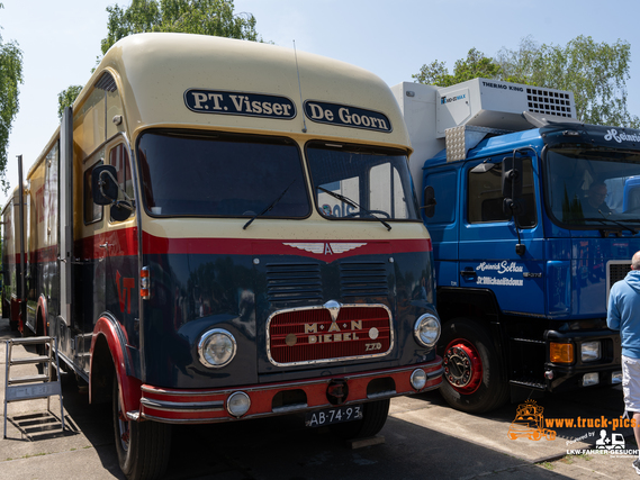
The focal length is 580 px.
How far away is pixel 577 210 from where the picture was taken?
5.57 meters

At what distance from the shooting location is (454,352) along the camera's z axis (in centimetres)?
652

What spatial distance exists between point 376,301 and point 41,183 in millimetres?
5624

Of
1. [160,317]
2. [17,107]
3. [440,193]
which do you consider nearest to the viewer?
[160,317]

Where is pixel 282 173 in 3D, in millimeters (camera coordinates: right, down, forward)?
(-281, -503, 4385)

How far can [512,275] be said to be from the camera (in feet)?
19.1

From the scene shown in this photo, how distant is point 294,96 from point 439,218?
118 inches

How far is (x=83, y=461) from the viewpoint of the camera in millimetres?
5019

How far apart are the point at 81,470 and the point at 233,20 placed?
24.9 m

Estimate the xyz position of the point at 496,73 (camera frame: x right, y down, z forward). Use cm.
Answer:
(886, -835, 2882)

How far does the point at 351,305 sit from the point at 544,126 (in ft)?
9.75

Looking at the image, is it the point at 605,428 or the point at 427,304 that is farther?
the point at 605,428

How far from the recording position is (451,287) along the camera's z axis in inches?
262

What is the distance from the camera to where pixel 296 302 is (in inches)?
160

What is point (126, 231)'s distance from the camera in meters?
4.28

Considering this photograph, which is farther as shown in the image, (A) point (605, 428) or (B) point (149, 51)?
(A) point (605, 428)

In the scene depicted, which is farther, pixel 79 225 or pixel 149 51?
pixel 79 225

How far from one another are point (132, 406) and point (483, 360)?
376 centimetres

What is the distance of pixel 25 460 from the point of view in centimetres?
508

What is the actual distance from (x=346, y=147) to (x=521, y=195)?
196 cm

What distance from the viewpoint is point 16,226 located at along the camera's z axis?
10.7 meters

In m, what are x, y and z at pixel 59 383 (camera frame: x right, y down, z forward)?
(-2.76, 1.52, 6.17)

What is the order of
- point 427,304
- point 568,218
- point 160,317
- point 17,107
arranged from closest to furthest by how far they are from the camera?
point 160,317
point 427,304
point 568,218
point 17,107
